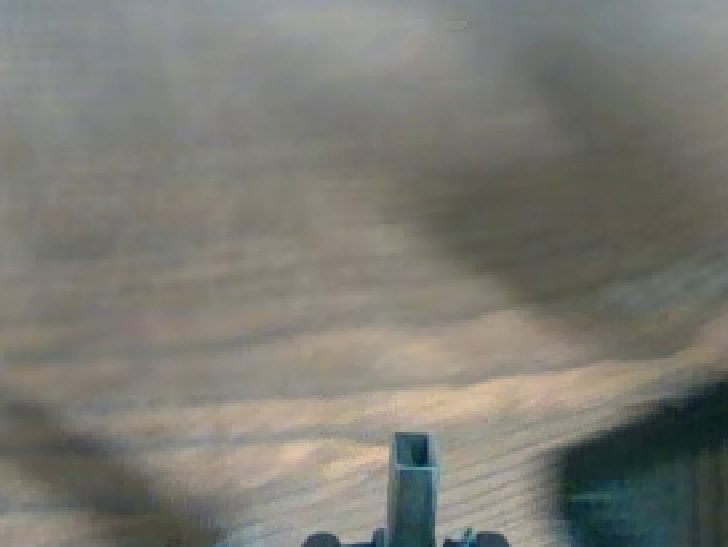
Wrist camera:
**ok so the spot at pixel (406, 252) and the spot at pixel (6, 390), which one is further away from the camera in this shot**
spot at pixel (406, 252)

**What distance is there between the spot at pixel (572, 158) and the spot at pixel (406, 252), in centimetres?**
10.0

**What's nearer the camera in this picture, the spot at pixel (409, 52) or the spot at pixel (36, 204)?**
spot at pixel (36, 204)

